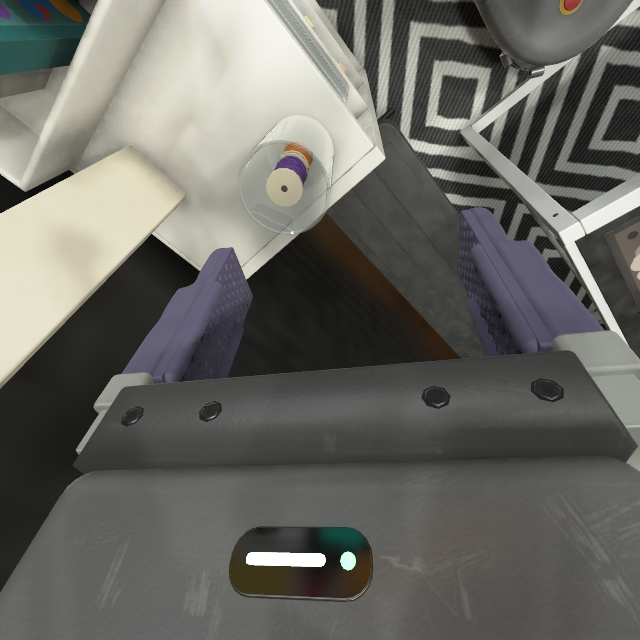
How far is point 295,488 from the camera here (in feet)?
0.17

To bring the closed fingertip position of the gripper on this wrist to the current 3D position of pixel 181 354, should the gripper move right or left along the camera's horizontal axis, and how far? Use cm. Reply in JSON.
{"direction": "left", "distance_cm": 5.2}

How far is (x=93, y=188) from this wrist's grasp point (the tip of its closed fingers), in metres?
0.29

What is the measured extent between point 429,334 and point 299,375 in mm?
1284

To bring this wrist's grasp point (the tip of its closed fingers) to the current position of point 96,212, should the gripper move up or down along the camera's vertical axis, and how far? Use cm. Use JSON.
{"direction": "up", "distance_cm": 6.7}

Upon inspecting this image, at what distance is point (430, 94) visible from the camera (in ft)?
3.59

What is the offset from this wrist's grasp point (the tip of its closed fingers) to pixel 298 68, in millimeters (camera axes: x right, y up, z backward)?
(-31, 211, -173)

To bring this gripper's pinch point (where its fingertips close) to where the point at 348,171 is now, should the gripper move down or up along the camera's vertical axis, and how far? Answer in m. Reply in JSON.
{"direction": "up", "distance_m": 0.139}

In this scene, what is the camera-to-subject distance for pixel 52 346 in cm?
32.5

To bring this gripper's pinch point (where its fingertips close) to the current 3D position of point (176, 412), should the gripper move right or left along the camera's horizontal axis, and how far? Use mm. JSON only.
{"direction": "left", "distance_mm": 40}

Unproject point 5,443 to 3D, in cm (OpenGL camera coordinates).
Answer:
(-24.7, -9.7, -26.8)

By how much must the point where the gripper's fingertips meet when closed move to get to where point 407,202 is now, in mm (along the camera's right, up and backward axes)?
(220, 282, -748)

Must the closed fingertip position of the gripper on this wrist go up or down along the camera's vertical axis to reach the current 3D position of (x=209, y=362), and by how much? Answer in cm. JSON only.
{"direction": "down", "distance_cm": 4.2}

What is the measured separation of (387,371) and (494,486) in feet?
0.09

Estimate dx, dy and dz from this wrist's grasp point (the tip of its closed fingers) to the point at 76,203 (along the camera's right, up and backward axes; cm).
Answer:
(-21.8, 7.2, -13.9)

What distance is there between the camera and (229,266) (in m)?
0.14

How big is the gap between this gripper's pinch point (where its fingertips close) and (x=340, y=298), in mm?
708

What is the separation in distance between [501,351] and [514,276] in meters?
0.02

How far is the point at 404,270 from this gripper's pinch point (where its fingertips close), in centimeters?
92.5

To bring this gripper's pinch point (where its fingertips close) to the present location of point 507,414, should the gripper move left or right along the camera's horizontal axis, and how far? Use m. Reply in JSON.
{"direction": "right", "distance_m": 0.019}
